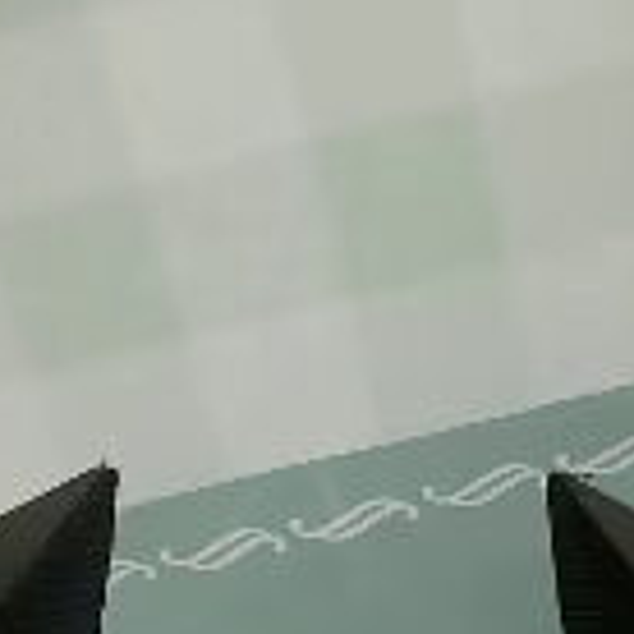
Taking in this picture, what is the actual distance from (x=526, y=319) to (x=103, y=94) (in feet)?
0.363

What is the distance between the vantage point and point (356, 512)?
279 mm

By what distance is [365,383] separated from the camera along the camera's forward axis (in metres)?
0.268

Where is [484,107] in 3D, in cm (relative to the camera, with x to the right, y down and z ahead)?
(3.8, -4.7, 24.9)

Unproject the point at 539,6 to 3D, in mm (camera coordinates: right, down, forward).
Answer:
(49, -68, 242)

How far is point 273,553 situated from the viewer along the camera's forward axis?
28.1 centimetres

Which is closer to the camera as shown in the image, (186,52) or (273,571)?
(186,52)

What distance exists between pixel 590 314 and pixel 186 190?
0.329 ft

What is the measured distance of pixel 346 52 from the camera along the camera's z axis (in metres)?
0.244

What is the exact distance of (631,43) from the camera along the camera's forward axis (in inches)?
9.65

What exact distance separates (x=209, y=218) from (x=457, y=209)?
2.25 inches

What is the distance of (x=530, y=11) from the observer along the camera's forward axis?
242 millimetres

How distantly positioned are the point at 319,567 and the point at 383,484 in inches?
1.11

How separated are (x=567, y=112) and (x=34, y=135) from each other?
0.119m

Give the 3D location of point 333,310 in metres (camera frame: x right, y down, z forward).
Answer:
(0.004, -0.002, 0.262)

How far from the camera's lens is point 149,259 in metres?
0.257

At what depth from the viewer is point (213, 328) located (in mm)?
262

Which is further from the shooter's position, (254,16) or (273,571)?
(273,571)

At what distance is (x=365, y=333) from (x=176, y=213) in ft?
0.172

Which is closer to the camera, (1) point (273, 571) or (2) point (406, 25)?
(2) point (406, 25)

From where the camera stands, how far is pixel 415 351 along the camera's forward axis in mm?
266
